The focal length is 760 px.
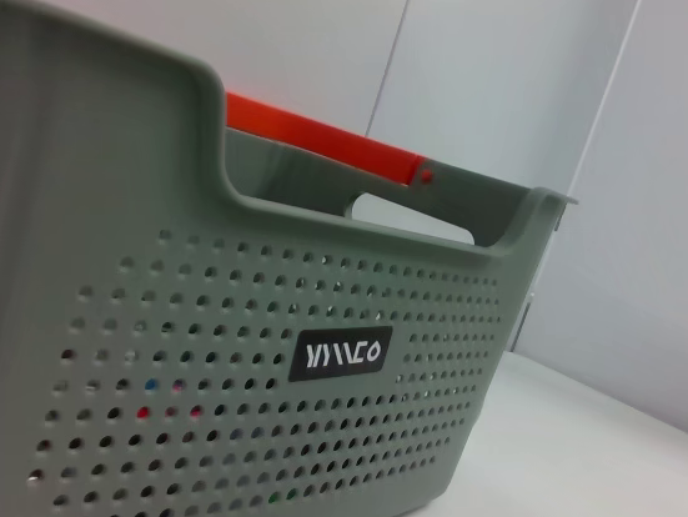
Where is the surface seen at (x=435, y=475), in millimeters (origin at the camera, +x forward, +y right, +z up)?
(418, 50, -120)

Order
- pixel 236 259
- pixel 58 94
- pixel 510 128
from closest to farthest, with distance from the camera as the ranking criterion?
pixel 58 94 → pixel 236 259 → pixel 510 128

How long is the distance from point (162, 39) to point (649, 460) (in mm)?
536

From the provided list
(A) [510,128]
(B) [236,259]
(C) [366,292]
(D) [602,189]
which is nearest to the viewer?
(B) [236,259]

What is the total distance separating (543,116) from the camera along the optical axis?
2.732 feet

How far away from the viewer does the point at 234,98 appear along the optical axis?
1.746 feet

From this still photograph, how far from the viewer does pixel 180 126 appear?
22.7 centimetres

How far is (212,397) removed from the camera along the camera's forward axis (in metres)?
0.27

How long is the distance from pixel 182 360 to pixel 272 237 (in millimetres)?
52

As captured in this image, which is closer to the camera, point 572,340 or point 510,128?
point 510,128

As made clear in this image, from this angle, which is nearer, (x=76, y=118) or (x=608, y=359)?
(x=76, y=118)

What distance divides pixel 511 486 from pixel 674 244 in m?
0.46

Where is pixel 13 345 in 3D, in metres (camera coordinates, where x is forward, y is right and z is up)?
(0.218, -0.093, -0.025)

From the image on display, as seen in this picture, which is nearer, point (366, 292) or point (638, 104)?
point (366, 292)

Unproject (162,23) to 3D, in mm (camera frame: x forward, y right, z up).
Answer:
(487, -113, 147)

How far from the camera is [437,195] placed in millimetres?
509

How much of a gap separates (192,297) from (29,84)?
85 millimetres

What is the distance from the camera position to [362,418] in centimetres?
34.0

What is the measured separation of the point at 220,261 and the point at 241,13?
31.9 cm

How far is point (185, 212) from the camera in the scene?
23.9 centimetres

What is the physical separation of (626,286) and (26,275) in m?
0.79

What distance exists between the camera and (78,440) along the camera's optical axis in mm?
243

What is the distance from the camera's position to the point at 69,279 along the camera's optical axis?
222mm
